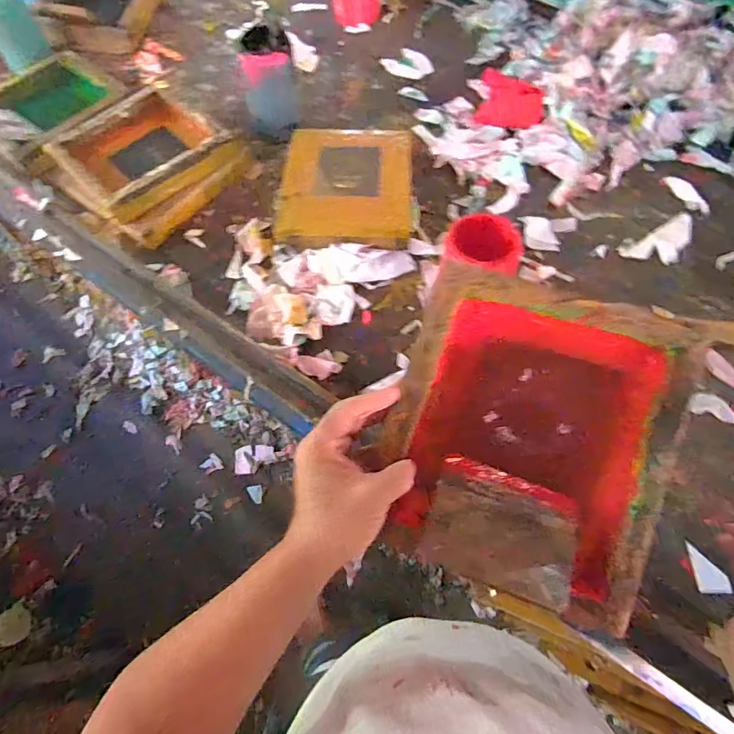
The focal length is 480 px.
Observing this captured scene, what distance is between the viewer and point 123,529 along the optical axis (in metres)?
1.650

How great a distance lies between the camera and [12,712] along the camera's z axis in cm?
104.5

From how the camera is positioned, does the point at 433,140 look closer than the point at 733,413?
No

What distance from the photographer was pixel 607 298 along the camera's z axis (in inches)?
30.24

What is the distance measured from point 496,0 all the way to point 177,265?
95.7cm

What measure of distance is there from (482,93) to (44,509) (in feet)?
6.178

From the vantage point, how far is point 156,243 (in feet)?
2.639

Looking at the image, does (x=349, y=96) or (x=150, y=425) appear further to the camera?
(x=150, y=425)

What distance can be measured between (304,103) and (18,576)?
5.559 feet

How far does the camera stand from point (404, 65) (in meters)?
1.063

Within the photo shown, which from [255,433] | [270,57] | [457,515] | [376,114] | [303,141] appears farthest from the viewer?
[255,433]

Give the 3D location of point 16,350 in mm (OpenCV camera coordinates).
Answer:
(-1447, -70, 1965)

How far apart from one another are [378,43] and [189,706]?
1.267m

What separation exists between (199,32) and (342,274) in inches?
36.88

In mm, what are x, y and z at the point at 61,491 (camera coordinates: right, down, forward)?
(-1095, 446, 1705)

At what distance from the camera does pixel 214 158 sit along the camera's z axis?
32.61 inches

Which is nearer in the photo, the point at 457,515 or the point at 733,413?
the point at 457,515

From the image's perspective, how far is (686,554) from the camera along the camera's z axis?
58.3 cm

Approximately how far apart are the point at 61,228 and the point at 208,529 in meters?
1.108

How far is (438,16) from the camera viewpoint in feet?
3.715

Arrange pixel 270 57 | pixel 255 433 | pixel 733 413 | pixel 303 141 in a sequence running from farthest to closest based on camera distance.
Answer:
1. pixel 255 433
2. pixel 303 141
3. pixel 270 57
4. pixel 733 413

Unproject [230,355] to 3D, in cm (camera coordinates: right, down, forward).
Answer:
(-20.6, -1.7, 71.3)

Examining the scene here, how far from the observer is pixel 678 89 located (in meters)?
0.881
